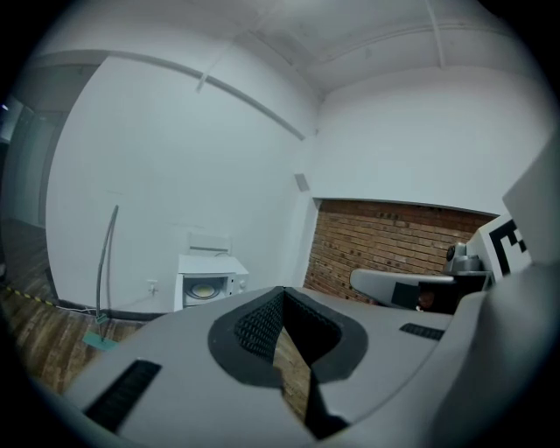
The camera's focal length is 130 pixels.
what is distance of the surface at (260, 131) to the camera
A) 1.1 m
B) 0.5 m
Answer: A
Say which is nearer to the lens: the surface at (269, 240) or the surface at (159, 207).
A) the surface at (159, 207)
B) the surface at (269, 240)
Answer: A
Is the surface at (344, 125) set back farther from the camera than the surface at (372, 198)?
A) Yes
B) No
Answer: A
Distance between the surface at (269, 240) and the surface at (268, 161) please
A) 0.8 m
B) 0.4 m
C) 0.2 m
Answer: A
Which is nearer to us in this shot, the surface at (298, 241) or the surface at (268, 161)?
A) the surface at (268, 161)
B) the surface at (298, 241)
Answer: A
Estimate the real-world distance between the surface at (260, 131) and the surface at (159, 207).
A) 0.5 m
B) 1.1 m
Answer: B
How far is the surface at (344, 125) away from the surface at (298, 241)?
A) 1.5 m
B) 0.5 m
C) 0.9 m
Answer: A
